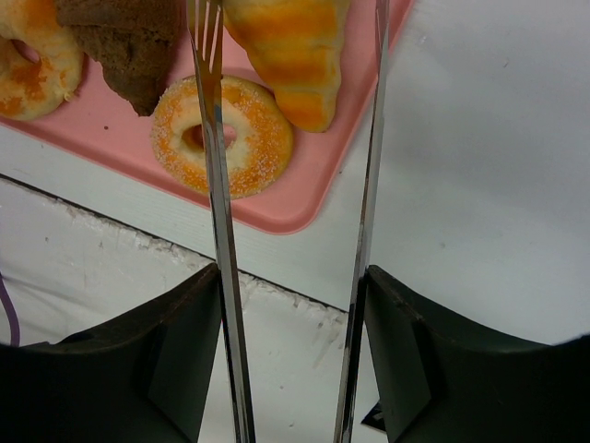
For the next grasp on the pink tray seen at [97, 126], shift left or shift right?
Hmm, left.
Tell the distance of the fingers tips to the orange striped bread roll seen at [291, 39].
Roughly 4.9 inches.
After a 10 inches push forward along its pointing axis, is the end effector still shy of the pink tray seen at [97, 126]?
No
